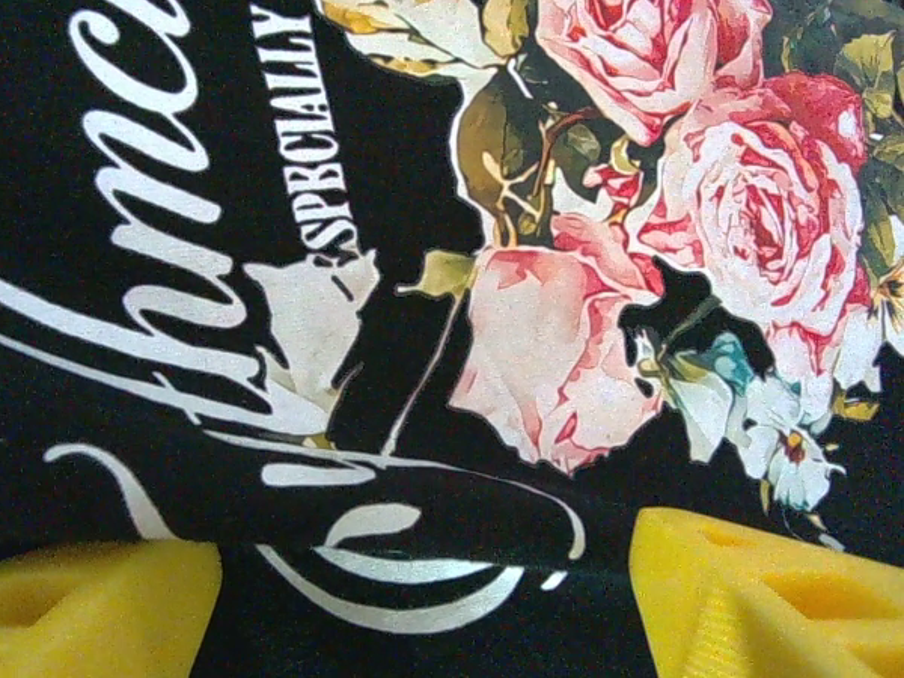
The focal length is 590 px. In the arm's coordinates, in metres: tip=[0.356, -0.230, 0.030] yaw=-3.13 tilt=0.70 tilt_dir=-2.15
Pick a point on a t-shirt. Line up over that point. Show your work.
T-shirt: at (363, 136)
Going straight down, the gripper lands at: (417, 541)
Gap right in the image ≈ -0.006 m
Gap up in the image ≈ 0.070 m
Image right, in the arm's axes = (cos(yaw), sin(yaw)) = (cos(-3.13), sin(-3.13)) = (-1.000, -0.012)
Image up, in the arm's axes = (-sin(yaw), cos(yaw)) = (0.012, -1.000)
Move = gap right × image right + gap up × image up = -0.006 × (-1.000, -0.012) + 0.070 × (0.012, -1.000) = (0.007, -0.070) m
New position = tip + move = (0.356, -0.230) + (0.007, -0.070) = (0.363, -0.300) m
Distance to move = √(0.007² + (-0.070)²) = 0.070 m
Lined up already (within 0.02 m)? 0.070 ≥ 0.02, so no
